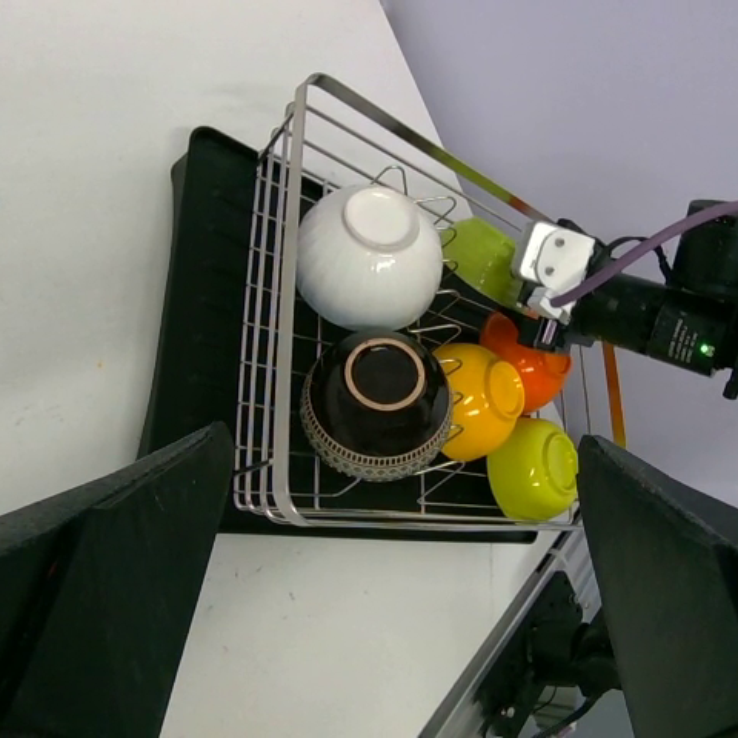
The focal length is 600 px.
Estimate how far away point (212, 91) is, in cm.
51.8
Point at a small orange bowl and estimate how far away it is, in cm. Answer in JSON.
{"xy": [543, 369], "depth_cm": 59.4}
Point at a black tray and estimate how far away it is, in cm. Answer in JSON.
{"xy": [199, 357], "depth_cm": 41.7}
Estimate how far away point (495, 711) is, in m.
0.59
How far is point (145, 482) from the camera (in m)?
0.11
